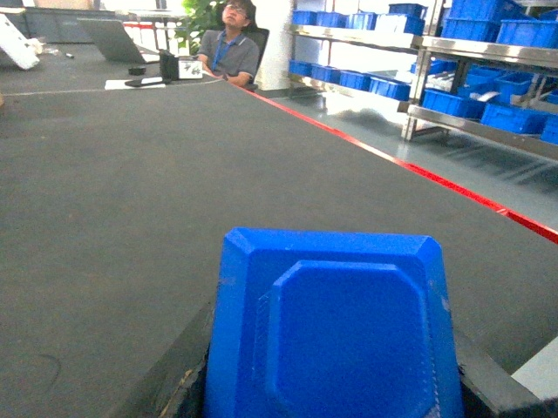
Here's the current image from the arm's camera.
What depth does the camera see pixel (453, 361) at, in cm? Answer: 6.9 cm.
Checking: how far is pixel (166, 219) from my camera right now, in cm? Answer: 53.7 cm.
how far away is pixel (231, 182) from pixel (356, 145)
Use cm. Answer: 35.7 cm.
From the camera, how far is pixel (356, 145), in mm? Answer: 864 mm.
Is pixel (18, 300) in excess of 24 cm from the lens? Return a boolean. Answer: True
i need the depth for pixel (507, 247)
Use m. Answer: 0.512 m.
